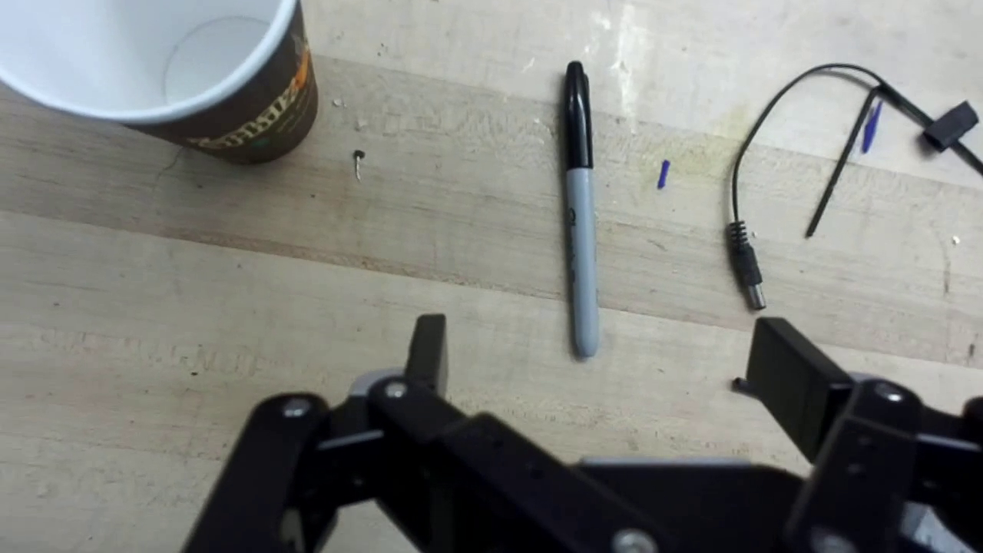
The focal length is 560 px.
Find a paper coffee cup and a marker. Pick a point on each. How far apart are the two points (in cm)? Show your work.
Paper coffee cup: at (189, 70), depth ≈ 23.9 cm
Marker: at (578, 94), depth ≈ 26.1 cm
Gap across the image ≈ 16.8 cm
Depth gap = 26.1 - 23.9 = 2.2 cm
Total distance = √(gap across the image² + depth gap²) = √(16.8² + 2.2²) = 16.9 cm
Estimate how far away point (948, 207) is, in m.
0.29
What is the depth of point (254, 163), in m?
0.25
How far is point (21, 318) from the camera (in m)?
0.24
